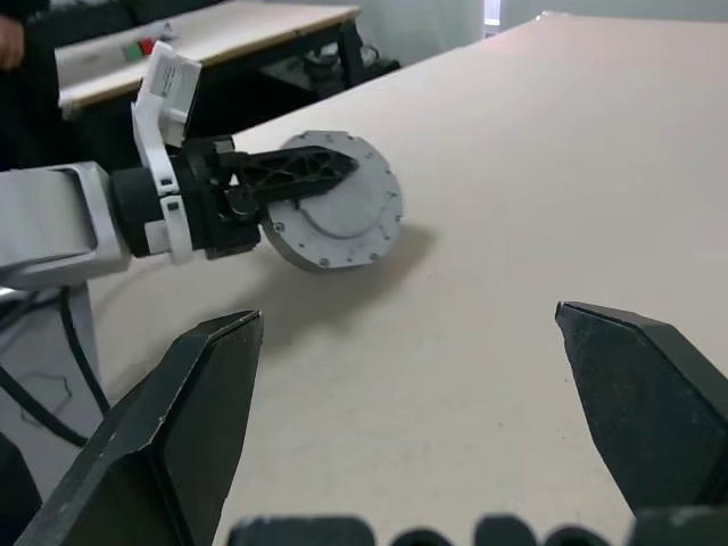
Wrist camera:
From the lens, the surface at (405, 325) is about 28 cm away.
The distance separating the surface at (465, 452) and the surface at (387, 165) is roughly 19 cm.
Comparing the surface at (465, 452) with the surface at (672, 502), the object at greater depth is the surface at (465, 452).
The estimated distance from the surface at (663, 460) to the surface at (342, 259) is 22 cm.
